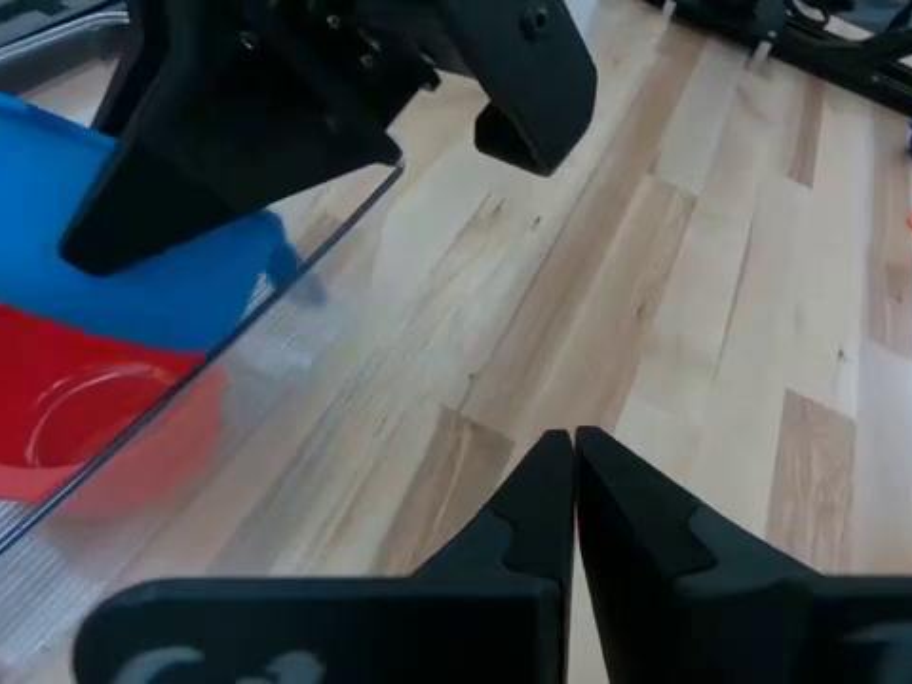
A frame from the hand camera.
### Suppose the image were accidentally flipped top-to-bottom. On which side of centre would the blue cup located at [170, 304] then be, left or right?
left

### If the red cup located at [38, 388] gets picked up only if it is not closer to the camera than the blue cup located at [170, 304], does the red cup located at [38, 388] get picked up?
yes

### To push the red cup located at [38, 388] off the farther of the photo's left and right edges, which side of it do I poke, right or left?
left

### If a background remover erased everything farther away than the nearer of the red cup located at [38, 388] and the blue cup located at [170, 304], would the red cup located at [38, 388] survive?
no

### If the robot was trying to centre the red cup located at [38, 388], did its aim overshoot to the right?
yes

